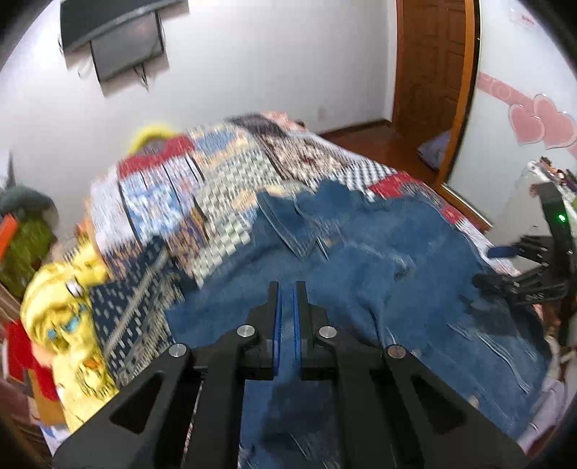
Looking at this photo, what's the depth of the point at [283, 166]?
Around 53.1cm.
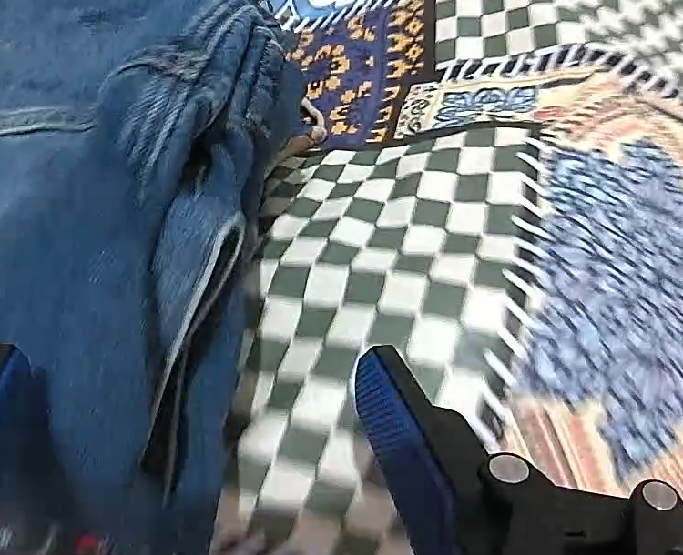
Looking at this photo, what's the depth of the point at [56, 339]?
Around 12.6cm.
